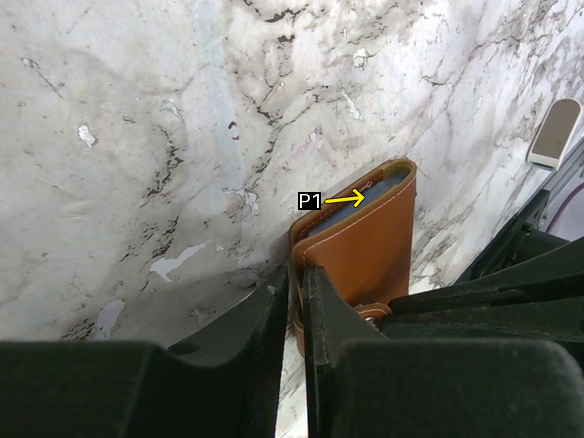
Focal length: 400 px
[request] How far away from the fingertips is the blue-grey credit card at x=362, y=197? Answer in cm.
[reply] 4.5
